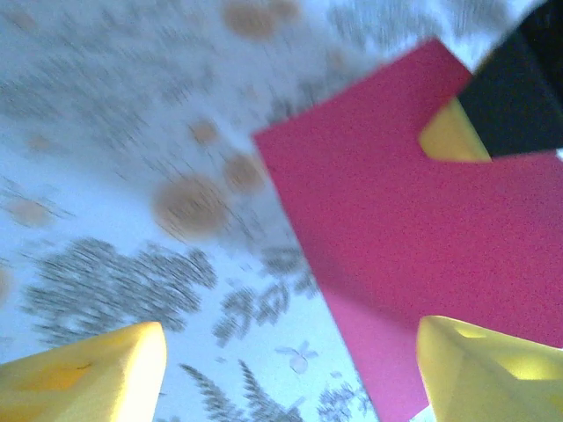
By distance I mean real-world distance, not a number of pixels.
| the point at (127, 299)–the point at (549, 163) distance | 23 cm. |
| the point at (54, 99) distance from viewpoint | 20 cm. |
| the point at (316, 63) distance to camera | 28 cm. |
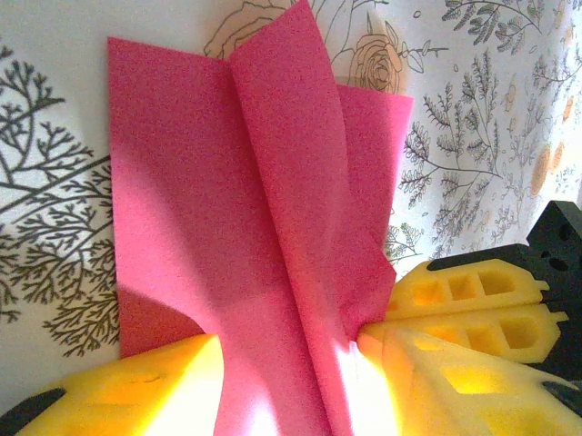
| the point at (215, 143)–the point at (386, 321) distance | 9 cm. |
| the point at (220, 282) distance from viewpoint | 9 cm. |
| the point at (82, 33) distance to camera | 6 cm. |
